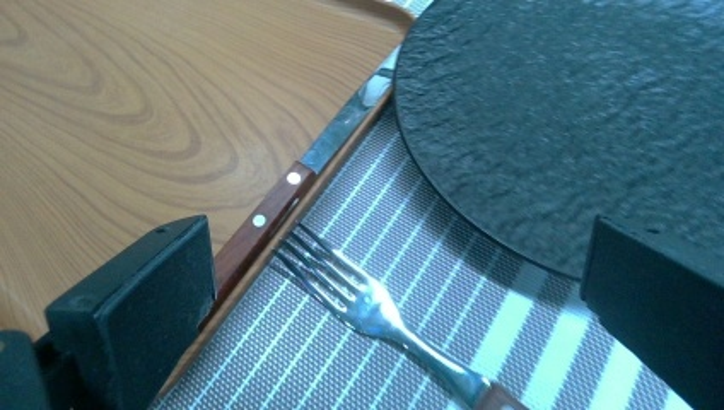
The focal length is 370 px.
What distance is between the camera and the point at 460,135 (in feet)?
0.60

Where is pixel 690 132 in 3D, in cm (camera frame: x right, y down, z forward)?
(16.0, -3.5, 17.9)

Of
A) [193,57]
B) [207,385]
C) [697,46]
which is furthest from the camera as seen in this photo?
[193,57]

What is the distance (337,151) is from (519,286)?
0.366ft

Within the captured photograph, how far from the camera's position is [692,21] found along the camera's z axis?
0.20 metres

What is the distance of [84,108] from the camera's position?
0.23m

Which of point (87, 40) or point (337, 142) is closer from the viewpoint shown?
point (337, 142)

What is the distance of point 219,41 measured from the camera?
25.0cm

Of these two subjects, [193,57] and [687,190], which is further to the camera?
[193,57]

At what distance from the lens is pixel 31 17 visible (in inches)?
10.94

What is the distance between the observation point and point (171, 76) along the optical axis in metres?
0.24

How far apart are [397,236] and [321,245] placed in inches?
1.47

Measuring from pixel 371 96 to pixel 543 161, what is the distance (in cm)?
9.9

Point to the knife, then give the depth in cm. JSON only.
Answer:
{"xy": [282, 200], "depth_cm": 18.4}

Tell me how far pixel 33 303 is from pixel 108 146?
0.09 m

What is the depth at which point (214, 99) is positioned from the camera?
0.748 feet

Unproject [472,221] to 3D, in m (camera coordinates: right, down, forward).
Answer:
(0.047, 0.007, 0.158)

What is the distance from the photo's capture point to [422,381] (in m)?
0.16
